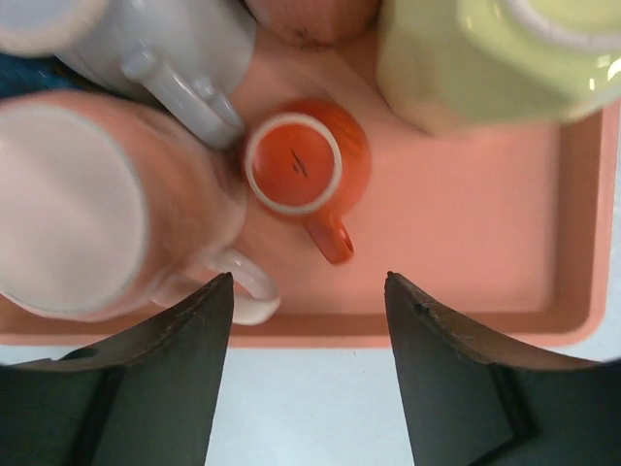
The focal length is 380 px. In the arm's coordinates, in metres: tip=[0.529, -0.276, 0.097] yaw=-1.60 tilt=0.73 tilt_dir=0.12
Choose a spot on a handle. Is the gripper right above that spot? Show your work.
Handle: at (328, 233)
Going straight down, the gripper lands at: (319, 261)
Error right in the image ≈ 0.006 m
Error up in the image ≈ 0.015 m
Image right, in the arm's axes = (cos(yaw), sin(yaw)) = (cos(-1.60), sin(-1.60)) = (-0.029, -1.000)
Image up, in the arm's axes = (-sin(yaw), cos(yaw)) = (1.000, -0.029)
Move = error right · image right + error up · image up = 0.006 · (-0.029, -1.000) + 0.015 · (1.000, -0.029) = (0.015, -0.006) m
New position = tip + move = (0.529, -0.276) + (0.015, -0.006) = (0.544, -0.282) m
Distance to move = √(0.015² + (-0.006)²) = 0.016 m
Lined up (within 0.02 m)? 0.016 < 0.02, so yes
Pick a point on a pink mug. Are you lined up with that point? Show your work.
Pink mug: at (119, 206)
Going straight down, the gripper lands at: (319, 261)
Error right in the image ≈ -0.058 m
Error up in the image ≈ 0.031 m
Image right, in the arm's axes = (cos(yaw), sin(yaw)) = (cos(-1.60), sin(-1.60)) = (-0.029, -1.000)
Image up, in the arm's axes = (-sin(yaw), cos(yaw)) = (1.000, -0.029)
Move = error right · image right + error up · image up = -0.058 · (-0.029, -1.000) + 0.031 · (1.000, -0.029) = (0.033, 0.057) m
New position = tip + move = (0.529, -0.276) + (0.033, 0.057) = (0.562, -0.219) m
Distance to move = √(0.033² + 0.057²) = 0.066 m
Lined up (within 0.02 m)? 0.066 ≥ 0.02, so no
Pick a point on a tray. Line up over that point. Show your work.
Tray: at (492, 217)
Going straight down, the gripper lands at: (319, 261)
Error right in the image ≈ 0.087 m
Error up in the image ≈ 0.019 m
Image right, in the arm's axes = (cos(yaw), sin(yaw)) = (cos(-1.60), sin(-1.60)) = (-0.029, -1.000)
Image up, in the arm's axes = (-sin(yaw), cos(yaw)) = (1.000, -0.029)
Move = error right · image right + error up · image up = 0.087 · (-0.029, -1.000) + 0.019 · (1.000, -0.029) = (0.016, -0.088) m
New position = tip + move = (0.529, -0.276) + (0.016, -0.088) = (0.545, -0.364) m
Distance to move = √(0.016² + (-0.088)²) = 0.089 m
Lined up before moving (within 0.02 m)? 0.089 ≥ 0.02, so no
